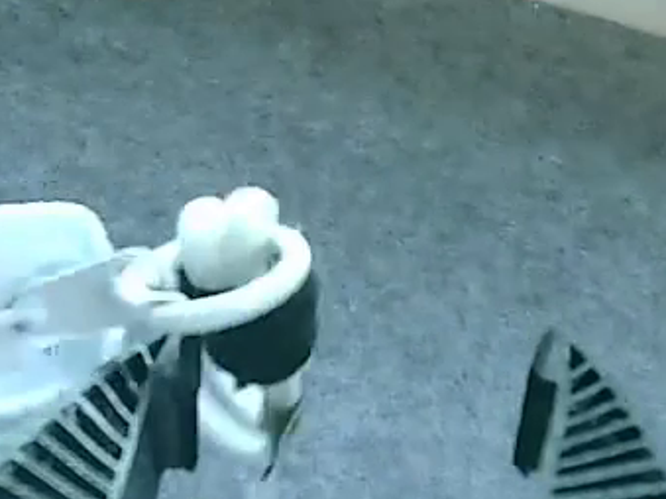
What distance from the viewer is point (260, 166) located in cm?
40.6

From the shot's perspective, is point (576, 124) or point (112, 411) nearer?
point (112, 411)

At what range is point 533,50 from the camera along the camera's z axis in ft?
1.615

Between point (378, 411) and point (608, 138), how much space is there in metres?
0.206

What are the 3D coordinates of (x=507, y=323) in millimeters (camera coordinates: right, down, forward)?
(74, 31, 385)

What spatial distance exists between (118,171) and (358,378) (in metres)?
0.137

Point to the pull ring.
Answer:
[219,272]

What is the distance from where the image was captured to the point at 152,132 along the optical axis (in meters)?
0.401

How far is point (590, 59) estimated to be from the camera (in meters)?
0.498

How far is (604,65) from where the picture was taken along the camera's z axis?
19.55 inches

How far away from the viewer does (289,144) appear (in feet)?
1.368

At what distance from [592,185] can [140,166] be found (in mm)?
219

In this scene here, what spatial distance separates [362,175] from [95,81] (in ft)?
0.444

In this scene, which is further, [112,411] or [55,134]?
[55,134]

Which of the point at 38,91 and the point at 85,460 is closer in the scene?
the point at 85,460

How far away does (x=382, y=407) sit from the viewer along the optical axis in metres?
0.351

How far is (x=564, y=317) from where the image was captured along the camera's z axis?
393mm

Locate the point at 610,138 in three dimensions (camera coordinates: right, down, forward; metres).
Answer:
(0.142, -0.057, 0.464)
